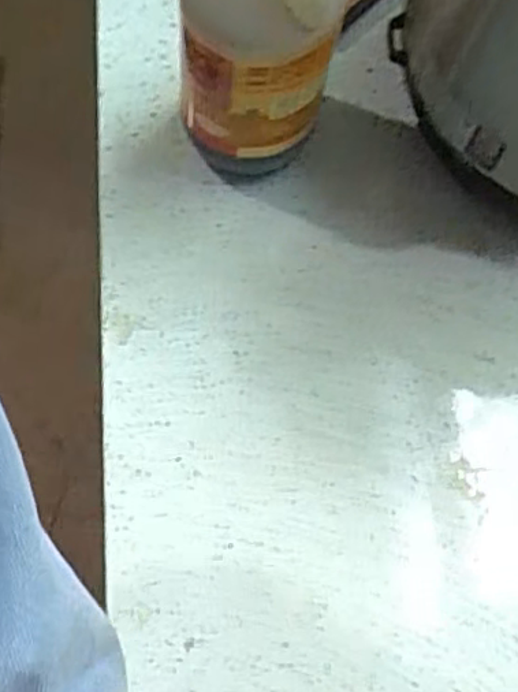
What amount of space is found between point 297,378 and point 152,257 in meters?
0.117

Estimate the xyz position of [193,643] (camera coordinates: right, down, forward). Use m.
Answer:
(-0.035, 0.163, 0.421)

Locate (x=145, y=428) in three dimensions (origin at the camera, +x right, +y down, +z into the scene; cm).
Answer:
(-6.7, 4.9, 46.2)

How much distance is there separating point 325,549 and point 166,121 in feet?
0.929

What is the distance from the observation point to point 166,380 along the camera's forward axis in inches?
18.61

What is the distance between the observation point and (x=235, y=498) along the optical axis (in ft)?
1.480

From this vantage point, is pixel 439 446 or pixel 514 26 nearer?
pixel 514 26

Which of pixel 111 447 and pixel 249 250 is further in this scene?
pixel 249 250

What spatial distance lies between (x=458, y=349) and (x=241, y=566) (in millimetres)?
185

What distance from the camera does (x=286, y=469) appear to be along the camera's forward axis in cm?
46.1

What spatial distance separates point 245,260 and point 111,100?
14.6 centimetres

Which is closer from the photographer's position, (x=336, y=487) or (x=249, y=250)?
(x=336, y=487)

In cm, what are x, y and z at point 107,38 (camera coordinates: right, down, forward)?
(-10.5, -20.8, 55.9)

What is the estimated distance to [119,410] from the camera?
463 millimetres

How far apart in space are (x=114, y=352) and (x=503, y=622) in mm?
269

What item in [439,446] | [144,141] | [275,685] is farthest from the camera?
[144,141]

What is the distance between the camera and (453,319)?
1.652 feet

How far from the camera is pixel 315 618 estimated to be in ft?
1.413

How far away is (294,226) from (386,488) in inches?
6.80

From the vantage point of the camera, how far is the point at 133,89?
21.11 inches

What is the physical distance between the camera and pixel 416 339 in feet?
1.620

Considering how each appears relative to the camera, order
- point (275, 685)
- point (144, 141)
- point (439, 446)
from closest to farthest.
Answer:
point (275, 685) < point (439, 446) < point (144, 141)

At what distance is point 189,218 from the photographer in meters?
0.507
